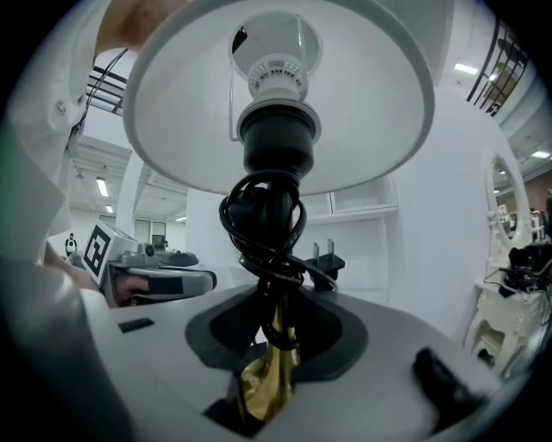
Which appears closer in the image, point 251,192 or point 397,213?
point 251,192

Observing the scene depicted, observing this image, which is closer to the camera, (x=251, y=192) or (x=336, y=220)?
(x=251, y=192)

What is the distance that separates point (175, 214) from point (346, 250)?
5.62 m

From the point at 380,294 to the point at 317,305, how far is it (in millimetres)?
878

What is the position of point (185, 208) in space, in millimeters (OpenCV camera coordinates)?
(-3156, -383, 3900)

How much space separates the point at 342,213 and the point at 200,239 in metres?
1.58

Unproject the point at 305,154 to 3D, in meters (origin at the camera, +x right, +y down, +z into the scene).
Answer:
(0.020, -0.046, 0.086)

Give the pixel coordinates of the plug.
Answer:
(323,260)

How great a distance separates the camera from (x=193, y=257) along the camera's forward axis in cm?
116.2

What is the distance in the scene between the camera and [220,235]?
1272 mm

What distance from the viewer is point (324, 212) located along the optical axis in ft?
2.68

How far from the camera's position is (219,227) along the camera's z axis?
1.30 meters

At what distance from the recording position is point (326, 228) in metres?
0.81

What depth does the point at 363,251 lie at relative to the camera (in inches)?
26.87

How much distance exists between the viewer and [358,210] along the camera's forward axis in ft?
1.68

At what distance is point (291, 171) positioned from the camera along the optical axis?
3.54 inches

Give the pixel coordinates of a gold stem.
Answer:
[269, 367]

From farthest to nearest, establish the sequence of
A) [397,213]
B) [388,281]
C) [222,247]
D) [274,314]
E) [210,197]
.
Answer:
[210,197], [222,247], [388,281], [397,213], [274,314]

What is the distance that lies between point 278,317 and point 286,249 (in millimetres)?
52
